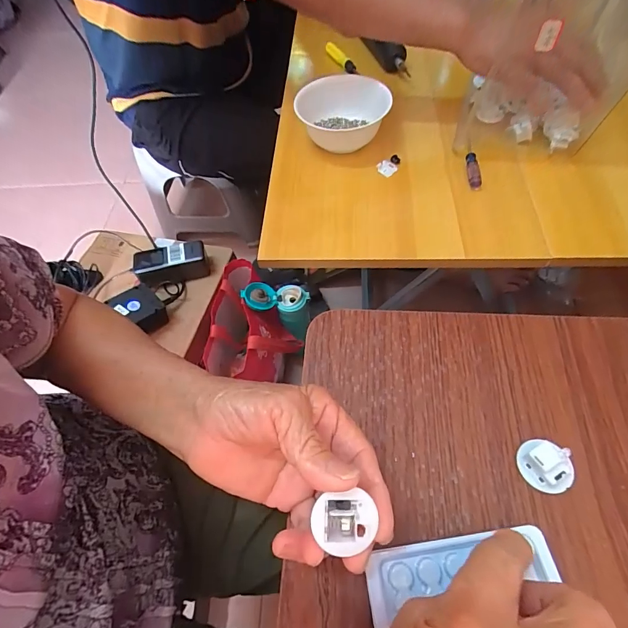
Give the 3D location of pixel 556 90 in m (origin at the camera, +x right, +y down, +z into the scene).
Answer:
(0.288, -0.264, 0.447)

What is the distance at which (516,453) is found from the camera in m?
0.26

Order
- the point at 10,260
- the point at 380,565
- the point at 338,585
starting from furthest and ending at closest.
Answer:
the point at 10,260 > the point at 338,585 > the point at 380,565

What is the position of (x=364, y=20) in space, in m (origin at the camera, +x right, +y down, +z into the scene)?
(0.074, -0.426, 0.547)

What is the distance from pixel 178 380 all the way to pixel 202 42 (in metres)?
0.72

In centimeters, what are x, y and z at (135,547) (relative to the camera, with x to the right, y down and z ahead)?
(-13.5, 17.6, 28.5)

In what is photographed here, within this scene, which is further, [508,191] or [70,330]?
[508,191]

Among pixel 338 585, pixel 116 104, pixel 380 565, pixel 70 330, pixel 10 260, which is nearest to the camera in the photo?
pixel 380 565

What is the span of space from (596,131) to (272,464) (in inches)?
19.24

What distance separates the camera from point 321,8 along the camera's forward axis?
491mm

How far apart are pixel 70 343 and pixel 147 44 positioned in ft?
2.00

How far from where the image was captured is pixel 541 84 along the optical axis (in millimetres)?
432

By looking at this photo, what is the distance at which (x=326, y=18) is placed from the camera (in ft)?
1.71

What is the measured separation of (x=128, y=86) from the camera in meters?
0.72

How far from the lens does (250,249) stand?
109.5 cm

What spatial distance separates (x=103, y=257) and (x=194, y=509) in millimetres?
621

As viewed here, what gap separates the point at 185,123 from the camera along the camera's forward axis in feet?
2.45

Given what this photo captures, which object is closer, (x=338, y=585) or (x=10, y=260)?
(x=338, y=585)

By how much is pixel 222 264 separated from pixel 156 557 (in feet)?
1.79

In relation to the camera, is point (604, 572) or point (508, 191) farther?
point (508, 191)

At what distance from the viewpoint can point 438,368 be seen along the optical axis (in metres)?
0.29

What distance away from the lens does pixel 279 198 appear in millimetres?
647

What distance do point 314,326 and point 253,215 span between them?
2.384 feet
